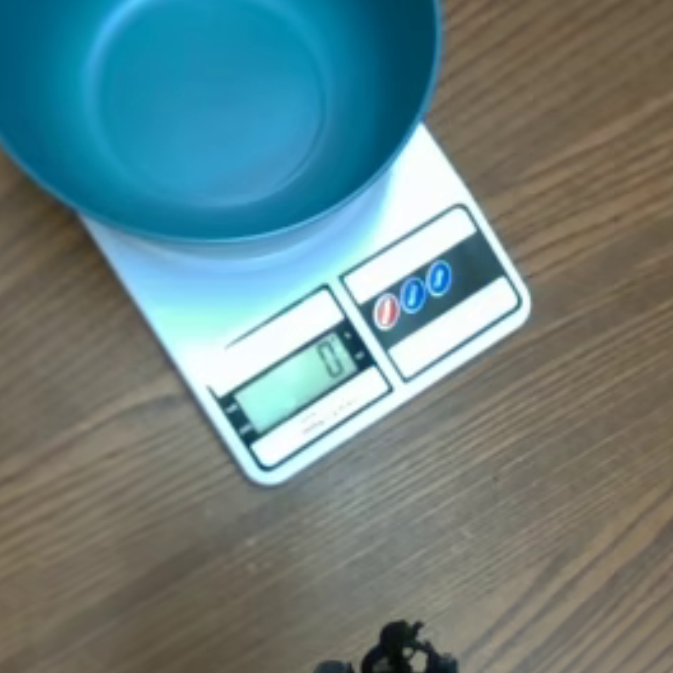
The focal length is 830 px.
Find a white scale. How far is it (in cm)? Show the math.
Position in the image: (314, 322)
Edges: (173, 358), (457, 178)
Apparent size = √((457 - 173)² + (358 - 178)²) = 336 px
Actual size ≈ 15.0 cm
Depth = focal length × actual size / apparent size = 830 × 15.0 / 336 = 37.1 cm
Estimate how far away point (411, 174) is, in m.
0.372
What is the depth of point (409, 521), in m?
0.377
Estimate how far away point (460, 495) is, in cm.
38.2
